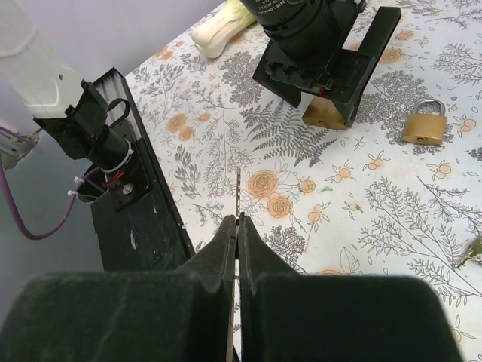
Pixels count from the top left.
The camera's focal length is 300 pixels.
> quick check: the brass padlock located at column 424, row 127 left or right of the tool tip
Right
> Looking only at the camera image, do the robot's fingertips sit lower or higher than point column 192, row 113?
Lower
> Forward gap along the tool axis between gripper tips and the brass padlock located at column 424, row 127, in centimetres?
15.9 centimetres
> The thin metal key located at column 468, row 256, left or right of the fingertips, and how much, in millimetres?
192 millimetres right
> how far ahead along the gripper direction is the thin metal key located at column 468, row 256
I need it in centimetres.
3.2 centimetres
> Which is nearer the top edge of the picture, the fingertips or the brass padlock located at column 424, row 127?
The brass padlock located at column 424, row 127
